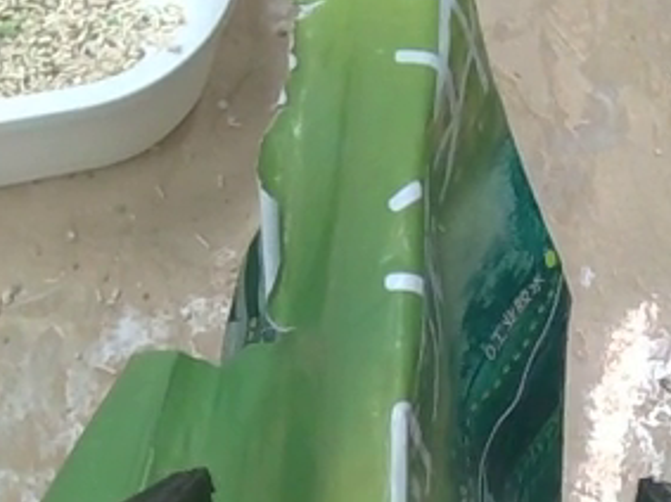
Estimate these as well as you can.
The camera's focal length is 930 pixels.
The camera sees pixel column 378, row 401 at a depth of 14.6 cm.
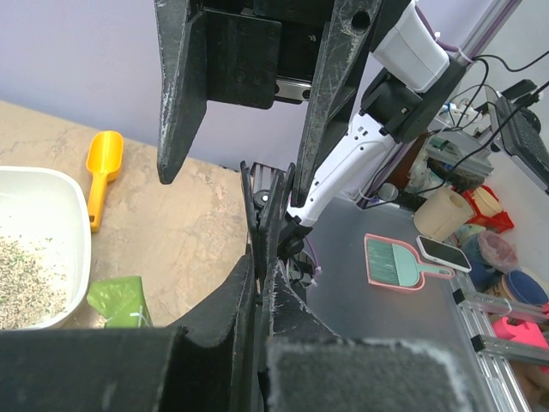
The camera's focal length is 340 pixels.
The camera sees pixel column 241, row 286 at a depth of 10.5 cm.
